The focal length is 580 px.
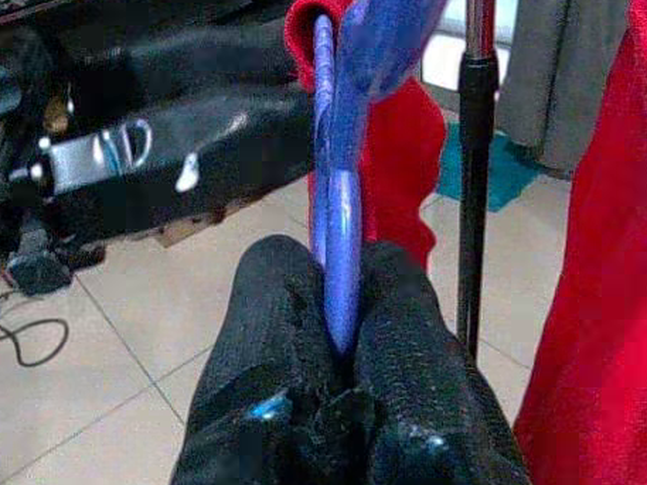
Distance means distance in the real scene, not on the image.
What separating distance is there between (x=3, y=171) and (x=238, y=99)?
0.182 ft

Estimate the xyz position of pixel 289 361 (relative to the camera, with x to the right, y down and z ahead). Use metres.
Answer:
(-0.004, 0.013, 0.064)

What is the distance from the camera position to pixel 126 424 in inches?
38.66

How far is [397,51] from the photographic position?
0.185 ft

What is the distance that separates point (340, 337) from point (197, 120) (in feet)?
0.241

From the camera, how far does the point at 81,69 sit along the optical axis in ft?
0.507

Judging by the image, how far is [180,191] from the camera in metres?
0.132

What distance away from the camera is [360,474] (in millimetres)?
62

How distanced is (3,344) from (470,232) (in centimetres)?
106.2

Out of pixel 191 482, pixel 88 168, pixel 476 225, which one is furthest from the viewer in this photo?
pixel 476 225

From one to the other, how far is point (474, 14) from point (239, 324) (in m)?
0.420

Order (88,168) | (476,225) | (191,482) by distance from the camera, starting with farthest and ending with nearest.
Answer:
1. (476,225)
2. (88,168)
3. (191,482)

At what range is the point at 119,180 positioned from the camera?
127 millimetres

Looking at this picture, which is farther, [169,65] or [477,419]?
[169,65]

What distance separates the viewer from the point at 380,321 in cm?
7.3

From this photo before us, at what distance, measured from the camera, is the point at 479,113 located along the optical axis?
0.472 metres

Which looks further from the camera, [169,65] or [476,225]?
[476,225]

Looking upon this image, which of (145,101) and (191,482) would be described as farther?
(145,101)

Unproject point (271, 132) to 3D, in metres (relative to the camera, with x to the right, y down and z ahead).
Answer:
(-0.012, -0.025, 0.130)

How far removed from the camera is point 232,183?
5.34 inches

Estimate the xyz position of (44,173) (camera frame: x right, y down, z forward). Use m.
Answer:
(-0.063, -0.016, 0.125)
